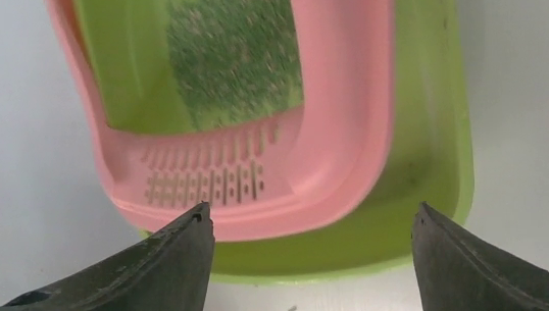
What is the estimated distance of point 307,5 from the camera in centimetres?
21.8

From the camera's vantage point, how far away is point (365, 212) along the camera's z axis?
364mm

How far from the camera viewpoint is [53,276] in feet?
1.840

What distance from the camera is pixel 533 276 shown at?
8.2 cm

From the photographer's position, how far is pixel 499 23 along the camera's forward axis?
0.307 meters

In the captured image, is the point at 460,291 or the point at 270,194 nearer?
the point at 460,291

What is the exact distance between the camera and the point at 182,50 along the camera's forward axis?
42.3cm

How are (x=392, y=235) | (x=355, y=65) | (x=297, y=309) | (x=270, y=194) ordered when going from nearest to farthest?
(x=355, y=65), (x=270, y=194), (x=392, y=235), (x=297, y=309)

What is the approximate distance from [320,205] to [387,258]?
0.291ft

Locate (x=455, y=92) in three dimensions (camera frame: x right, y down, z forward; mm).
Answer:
(110, -38, 258)

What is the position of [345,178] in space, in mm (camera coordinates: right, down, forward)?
(38, 12, 232)

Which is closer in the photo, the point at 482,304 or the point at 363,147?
the point at 482,304

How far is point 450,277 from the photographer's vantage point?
3.96 inches

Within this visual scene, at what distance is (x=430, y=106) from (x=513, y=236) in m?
0.121

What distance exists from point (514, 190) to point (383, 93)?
0.562 feet

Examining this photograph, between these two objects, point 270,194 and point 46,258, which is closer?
point 270,194

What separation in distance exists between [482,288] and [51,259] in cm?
57.6

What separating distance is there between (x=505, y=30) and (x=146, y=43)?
1.003 ft

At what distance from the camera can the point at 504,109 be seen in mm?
315

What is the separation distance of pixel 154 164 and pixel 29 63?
0.272 metres

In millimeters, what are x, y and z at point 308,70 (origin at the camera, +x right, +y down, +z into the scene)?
(18, -43, 225)

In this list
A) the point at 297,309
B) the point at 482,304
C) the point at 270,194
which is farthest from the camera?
the point at 297,309

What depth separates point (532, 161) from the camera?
31.3 cm
